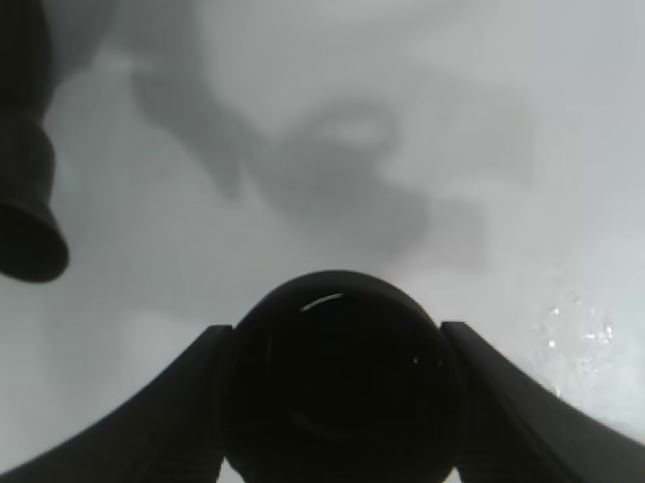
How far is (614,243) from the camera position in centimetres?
18.8

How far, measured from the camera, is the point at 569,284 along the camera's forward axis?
0.191 metres

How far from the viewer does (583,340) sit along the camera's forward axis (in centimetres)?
19.3

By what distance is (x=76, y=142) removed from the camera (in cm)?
20.9

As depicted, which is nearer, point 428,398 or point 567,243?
point 428,398

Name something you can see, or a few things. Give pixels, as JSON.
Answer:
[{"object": "teacup", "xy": [339, 387]}]

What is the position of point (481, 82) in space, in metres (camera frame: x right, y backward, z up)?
(0.058, -0.186, 0.052)

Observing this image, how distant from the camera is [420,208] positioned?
0.194 m

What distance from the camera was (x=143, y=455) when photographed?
68mm

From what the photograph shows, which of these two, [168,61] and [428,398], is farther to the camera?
[168,61]

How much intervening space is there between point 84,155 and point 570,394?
216 mm

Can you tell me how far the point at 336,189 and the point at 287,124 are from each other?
32mm

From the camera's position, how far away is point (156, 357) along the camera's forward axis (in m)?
0.216

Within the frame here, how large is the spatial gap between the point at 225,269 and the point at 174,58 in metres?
0.086

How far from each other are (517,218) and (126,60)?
0.539 feet

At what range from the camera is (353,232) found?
19.8cm

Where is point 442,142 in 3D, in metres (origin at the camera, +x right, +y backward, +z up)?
(0.045, -0.190, 0.031)
